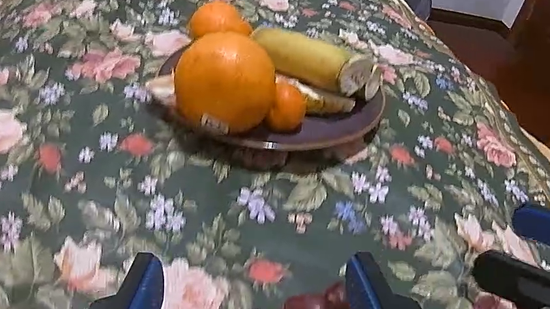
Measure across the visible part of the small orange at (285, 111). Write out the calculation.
Physical size ≈ 3.6 cm
Edges: (280, 131), (294, 85)
Apparent size = √((294 - 280)² + (131 - 85)²) = 48 px
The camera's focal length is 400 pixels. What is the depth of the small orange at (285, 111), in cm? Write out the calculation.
Distance = focal length × physical size / apparent size = 400 × 3.6 / 48 = 30.0 cm
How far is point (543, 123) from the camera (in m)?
1.552
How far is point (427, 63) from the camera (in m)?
0.437
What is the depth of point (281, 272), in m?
0.228
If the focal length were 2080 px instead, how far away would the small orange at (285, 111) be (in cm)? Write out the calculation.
Distance = focal length × physical size / apparent size = 2080 × 3.6 / 48 = 156.0 cm
